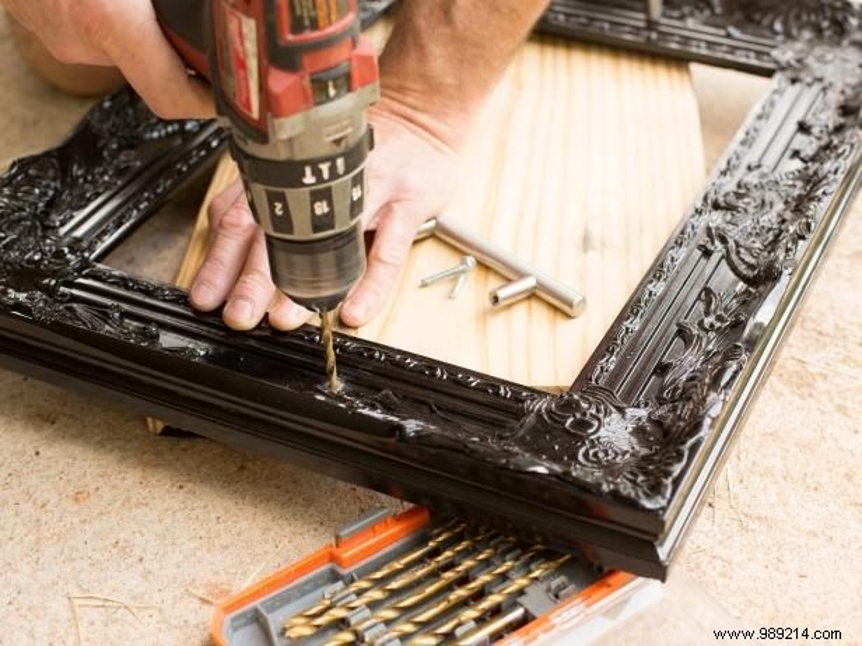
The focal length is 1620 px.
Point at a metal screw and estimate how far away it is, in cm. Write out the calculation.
Location: (451, 271)
Endpoints: (419, 284), (475, 260)
Size in the image = sqrt((475 - 419)^2 + (284 - 260)^2) = 61 px
True size: about 2.9 cm
Depth = focal length * true size / size in the image = 1620 * 2.9 / 61 = 77.0 cm
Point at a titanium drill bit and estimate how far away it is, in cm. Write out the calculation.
Location: (384, 590)
Endpoints: (290, 638), (487, 534)
Size in the image = sqrt((487 - 290)^2 + (638 - 534)^2) = 223 px
True size: about 9.1 cm
Depth = focal length * true size / size in the image = 1620 * 9.1 / 223 = 66.1 cm
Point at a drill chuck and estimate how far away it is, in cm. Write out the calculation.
Location: (318, 267)
Endpoints: (273, 276), (364, 259)
Size in the image = sqrt((364 - 273)^2 + (276 - 259)^2) = 93 px
True size: about 3.6 cm
Depth = focal length * true size / size in the image = 1620 * 3.6 / 93 = 62.7 cm
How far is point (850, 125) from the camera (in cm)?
85.2
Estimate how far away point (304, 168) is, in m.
0.609
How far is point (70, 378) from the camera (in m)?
0.735
